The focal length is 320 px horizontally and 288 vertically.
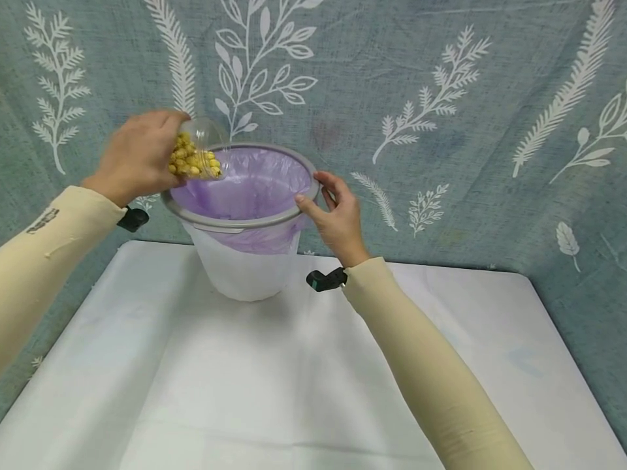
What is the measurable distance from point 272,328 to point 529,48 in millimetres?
679

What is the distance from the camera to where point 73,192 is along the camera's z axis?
306 mm

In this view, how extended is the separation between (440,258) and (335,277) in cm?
44.0

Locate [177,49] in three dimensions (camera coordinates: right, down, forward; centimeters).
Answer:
(-21.5, -32.7, 48.4)

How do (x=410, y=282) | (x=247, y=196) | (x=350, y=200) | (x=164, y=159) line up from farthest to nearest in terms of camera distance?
(x=410, y=282), (x=247, y=196), (x=350, y=200), (x=164, y=159)

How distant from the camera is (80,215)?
0.295 m

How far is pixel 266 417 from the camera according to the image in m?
0.527

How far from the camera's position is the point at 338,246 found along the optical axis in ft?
1.471

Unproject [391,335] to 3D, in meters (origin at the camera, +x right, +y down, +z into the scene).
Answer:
(0.090, 0.129, 0.373)

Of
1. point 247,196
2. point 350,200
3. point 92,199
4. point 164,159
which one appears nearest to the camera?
point 92,199

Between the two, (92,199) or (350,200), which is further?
(350,200)

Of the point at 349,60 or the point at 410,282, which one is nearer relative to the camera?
the point at 349,60

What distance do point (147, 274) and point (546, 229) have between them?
0.888 m

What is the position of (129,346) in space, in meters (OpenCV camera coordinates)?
(-0.356, 0.240, 0.585)

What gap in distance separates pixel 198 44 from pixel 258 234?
1.153ft

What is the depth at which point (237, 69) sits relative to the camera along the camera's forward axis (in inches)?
20.39

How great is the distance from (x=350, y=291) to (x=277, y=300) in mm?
303

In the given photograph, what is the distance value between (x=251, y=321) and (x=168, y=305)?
0.183 meters

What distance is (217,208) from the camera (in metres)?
0.611

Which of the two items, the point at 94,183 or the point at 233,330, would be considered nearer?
the point at 94,183

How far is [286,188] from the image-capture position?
0.588 metres

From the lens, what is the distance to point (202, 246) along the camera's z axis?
20.49 inches

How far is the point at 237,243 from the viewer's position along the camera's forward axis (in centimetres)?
47.0
